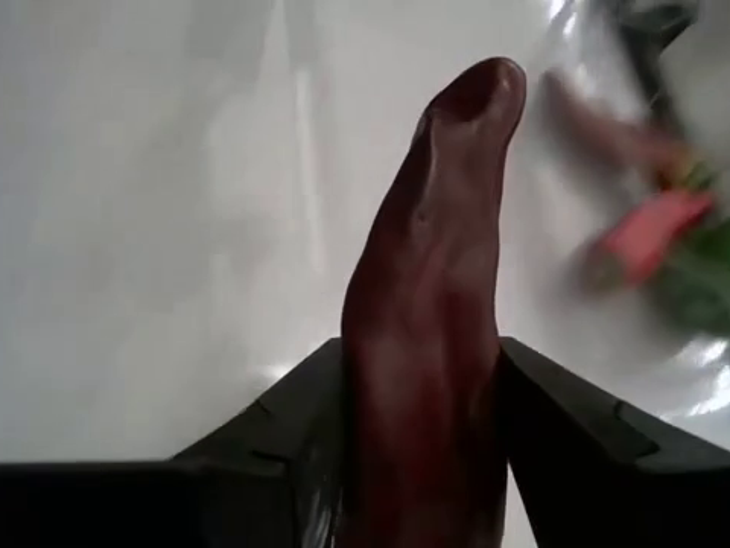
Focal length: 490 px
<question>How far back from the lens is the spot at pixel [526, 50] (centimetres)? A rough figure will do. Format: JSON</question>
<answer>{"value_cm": 41}</answer>
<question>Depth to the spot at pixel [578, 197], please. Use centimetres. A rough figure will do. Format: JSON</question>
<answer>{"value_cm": 36}</answer>
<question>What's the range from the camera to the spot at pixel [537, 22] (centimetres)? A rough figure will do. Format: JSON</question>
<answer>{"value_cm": 43}</answer>
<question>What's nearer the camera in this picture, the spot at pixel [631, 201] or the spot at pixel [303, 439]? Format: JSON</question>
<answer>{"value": "spot at pixel [303, 439]"}</answer>
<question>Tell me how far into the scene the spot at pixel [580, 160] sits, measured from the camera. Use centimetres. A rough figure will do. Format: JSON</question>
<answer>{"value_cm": 37}</answer>
